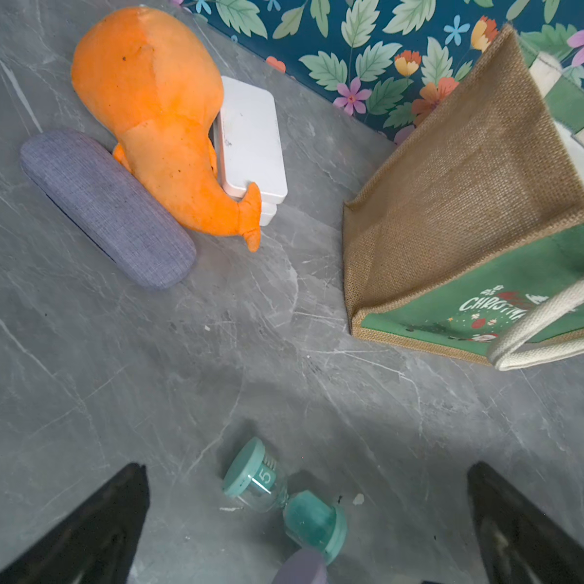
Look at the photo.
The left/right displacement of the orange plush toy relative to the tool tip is 13.9 cm left.
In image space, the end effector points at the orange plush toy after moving up.
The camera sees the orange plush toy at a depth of 27.0 cm.
